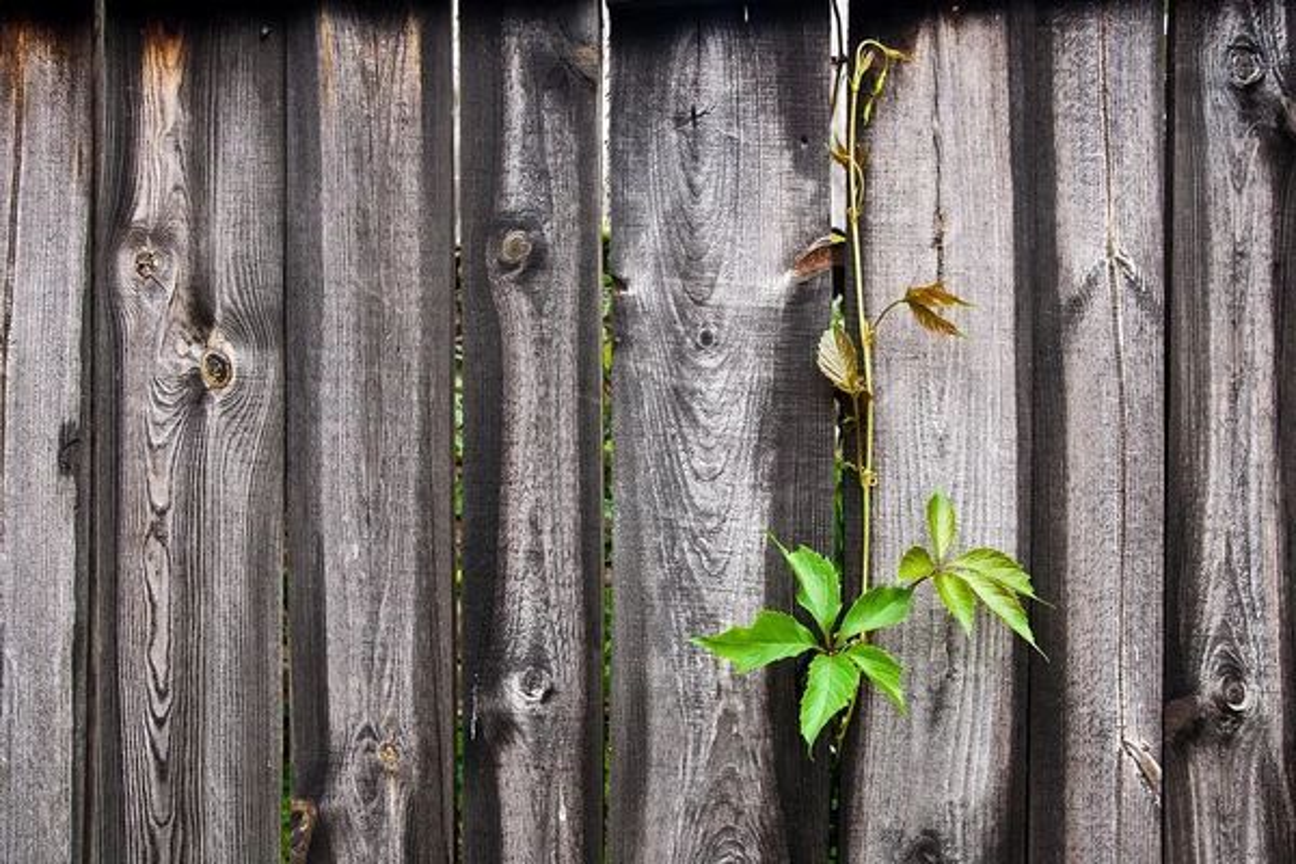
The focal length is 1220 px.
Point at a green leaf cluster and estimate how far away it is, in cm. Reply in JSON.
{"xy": [828, 644], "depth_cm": 76.5}
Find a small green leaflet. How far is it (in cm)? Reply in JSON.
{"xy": [759, 640], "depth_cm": 75.3}
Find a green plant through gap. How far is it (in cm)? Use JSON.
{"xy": [919, 564], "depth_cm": 75.5}
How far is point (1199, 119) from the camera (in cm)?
78.3
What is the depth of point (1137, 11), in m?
0.79
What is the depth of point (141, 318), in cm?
82.7
